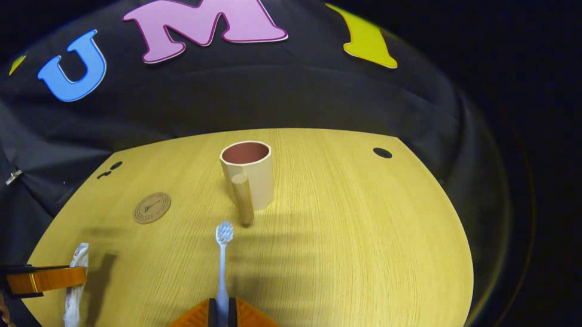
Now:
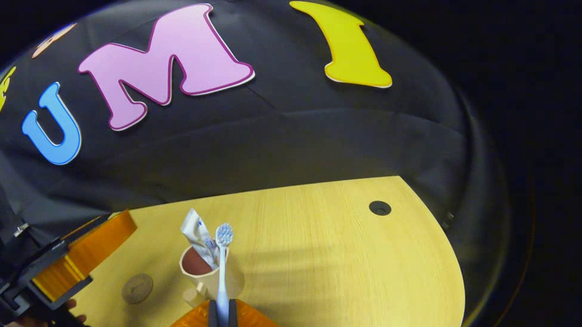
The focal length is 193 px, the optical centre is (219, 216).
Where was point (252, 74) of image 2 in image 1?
[285, 36]
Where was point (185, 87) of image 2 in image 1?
[226, 35]
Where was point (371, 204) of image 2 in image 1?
[375, 149]
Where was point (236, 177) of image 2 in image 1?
[255, 115]
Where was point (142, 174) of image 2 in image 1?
[162, 106]
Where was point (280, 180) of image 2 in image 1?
[294, 123]
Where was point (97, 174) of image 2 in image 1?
[112, 108]
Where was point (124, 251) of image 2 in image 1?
[134, 181]
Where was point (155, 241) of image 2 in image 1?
[169, 169]
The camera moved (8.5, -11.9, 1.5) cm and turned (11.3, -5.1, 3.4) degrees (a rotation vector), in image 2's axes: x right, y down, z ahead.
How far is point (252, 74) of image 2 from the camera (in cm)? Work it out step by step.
In image 1: (285, 36)
Lens distortion: too large to triangulate
Estimated depth ≈ 27.2 cm
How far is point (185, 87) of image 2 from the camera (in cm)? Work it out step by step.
In image 1: (226, 35)
Lens distortion: too large to triangulate
Estimated depth ≈ 30.7 cm
